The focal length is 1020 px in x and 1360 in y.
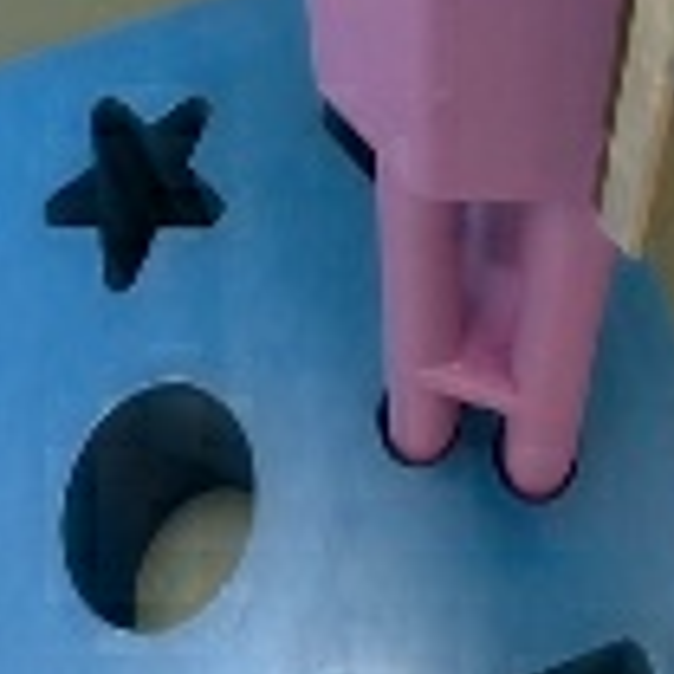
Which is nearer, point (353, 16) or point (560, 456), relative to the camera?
point (353, 16)

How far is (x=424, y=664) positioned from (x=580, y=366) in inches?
2.32

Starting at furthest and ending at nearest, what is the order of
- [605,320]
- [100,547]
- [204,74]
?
[204,74]
[100,547]
[605,320]

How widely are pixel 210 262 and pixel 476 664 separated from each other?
9.8cm

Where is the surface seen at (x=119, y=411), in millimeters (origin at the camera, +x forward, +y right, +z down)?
(246, -50, 13)

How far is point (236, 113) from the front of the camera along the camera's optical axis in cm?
26.8

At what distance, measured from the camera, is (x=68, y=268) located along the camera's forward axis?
25.9 centimetres

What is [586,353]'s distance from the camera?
0.609 feet

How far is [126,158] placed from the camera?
28.1 cm

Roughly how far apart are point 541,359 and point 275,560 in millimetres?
71

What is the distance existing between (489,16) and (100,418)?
14.2 centimetres

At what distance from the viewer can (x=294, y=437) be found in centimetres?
23.4

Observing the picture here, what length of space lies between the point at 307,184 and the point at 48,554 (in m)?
0.089

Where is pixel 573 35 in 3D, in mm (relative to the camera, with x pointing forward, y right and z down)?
(134, 32, -31)

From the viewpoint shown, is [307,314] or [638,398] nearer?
[638,398]

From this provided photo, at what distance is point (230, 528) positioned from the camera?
0.901 ft

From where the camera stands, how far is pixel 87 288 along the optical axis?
0.839 ft

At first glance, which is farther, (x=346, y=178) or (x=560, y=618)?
(x=346, y=178)

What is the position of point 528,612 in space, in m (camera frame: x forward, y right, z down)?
(0.211, 0.040, 0.043)

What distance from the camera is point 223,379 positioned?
0.792 feet

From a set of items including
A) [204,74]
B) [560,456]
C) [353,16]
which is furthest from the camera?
[204,74]

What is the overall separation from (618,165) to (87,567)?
0.154m

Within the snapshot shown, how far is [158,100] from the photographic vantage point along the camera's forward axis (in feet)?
0.899
